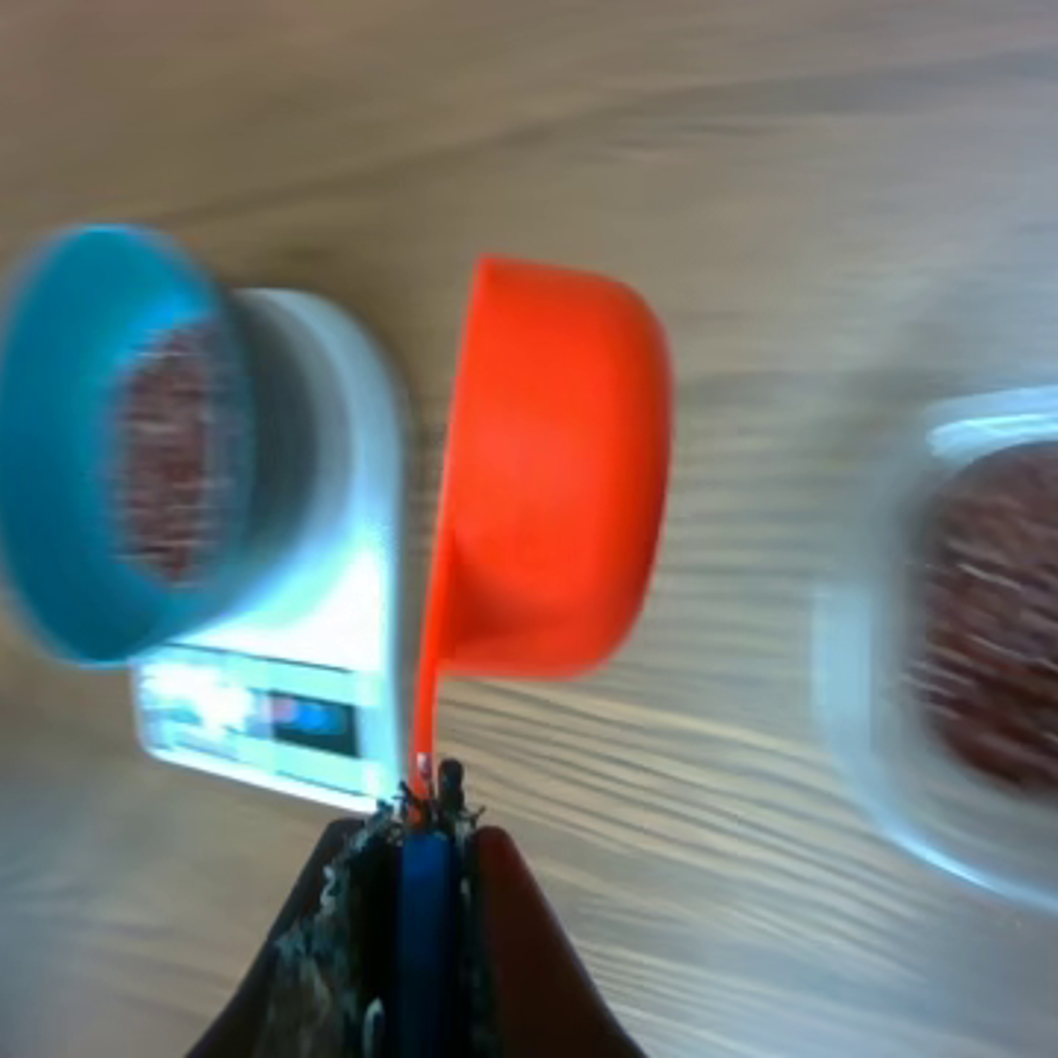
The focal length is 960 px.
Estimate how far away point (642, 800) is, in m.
0.339
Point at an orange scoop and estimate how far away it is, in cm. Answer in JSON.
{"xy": [556, 459], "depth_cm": 11.9}
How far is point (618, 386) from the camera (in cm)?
12.2
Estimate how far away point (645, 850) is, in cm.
33.9
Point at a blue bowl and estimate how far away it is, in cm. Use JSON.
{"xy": [107, 289], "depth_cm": 39.5}
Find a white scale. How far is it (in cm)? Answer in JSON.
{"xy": [268, 692], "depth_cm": 42.1}
